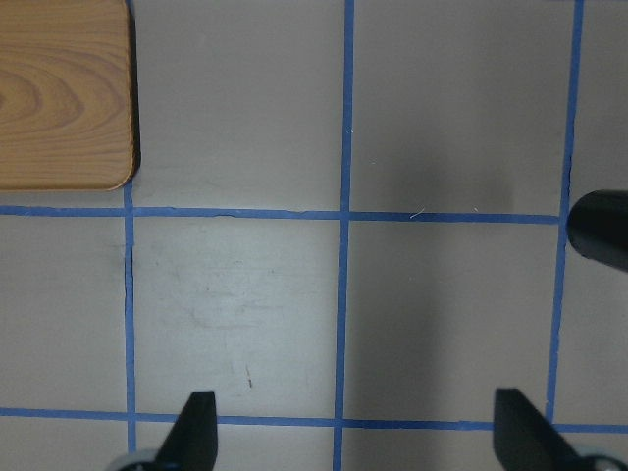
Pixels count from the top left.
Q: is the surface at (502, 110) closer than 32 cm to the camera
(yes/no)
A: No
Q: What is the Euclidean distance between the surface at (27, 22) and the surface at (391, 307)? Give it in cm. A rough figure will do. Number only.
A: 50
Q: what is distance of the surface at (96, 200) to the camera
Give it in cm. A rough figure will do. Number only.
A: 51
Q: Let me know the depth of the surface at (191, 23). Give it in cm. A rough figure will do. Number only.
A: 49
